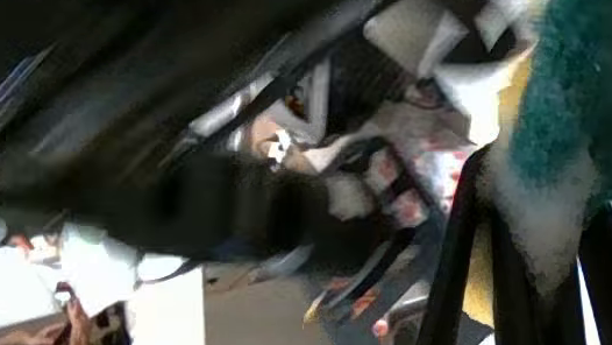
how far is pixel <413, 265> from pixel <384, 204> in real life
Tell me briefly. Answer: Close to 2.2 in.
How much farther from the camera is pixel <413, 265> than pixel <198, 223>? Tell me briefly. Answer: About 3.6 in further away.
Work out how far pixel <384, 204> is from the camera's viewpoint. Tell me briefly. Answer: Roughly 23.6 in from the viewpoint.
So how far away from us is pixel <371, 321> in this picture? Tell me briefly. Answer: Roughly 23.9 in.
How far is pixel <198, 223> away from pixel <371, 321>? Tell me briefly. Answer: Around 7.5 in.
